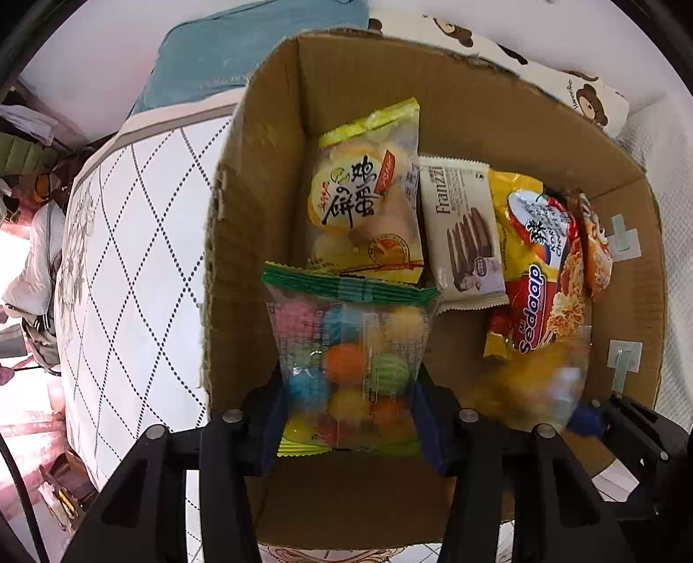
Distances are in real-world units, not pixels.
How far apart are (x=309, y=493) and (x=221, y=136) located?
0.875 feet

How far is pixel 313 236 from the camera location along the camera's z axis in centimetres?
16.2

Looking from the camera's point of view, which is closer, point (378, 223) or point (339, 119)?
point (378, 223)

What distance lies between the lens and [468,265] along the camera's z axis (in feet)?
0.573

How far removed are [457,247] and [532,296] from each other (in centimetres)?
7.0

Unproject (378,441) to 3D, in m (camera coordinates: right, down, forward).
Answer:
(0.012, 0.062, 0.092)

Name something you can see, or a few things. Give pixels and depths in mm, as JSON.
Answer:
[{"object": "cardboard box", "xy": [346, 69], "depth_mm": 124}, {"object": "egg-cookie bag", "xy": [368, 199], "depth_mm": 148}, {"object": "candy bag", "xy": [348, 358], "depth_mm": 91}]

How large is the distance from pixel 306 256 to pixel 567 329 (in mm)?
214

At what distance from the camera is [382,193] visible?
0.484ft

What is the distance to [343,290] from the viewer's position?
0.092 m

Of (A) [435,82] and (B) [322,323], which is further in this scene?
(A) [435,82]

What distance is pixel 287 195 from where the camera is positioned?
15.9cm

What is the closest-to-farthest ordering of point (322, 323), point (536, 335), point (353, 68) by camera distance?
point (322, 323)
point (353, 68)
point (536, 335)

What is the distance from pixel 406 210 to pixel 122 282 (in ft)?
0.796

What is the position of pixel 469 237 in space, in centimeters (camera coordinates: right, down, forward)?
(8.6, -3.1, 17.6)

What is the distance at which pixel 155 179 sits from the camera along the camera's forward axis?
189mm

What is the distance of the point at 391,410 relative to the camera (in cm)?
9.3

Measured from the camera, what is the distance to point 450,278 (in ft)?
0.561
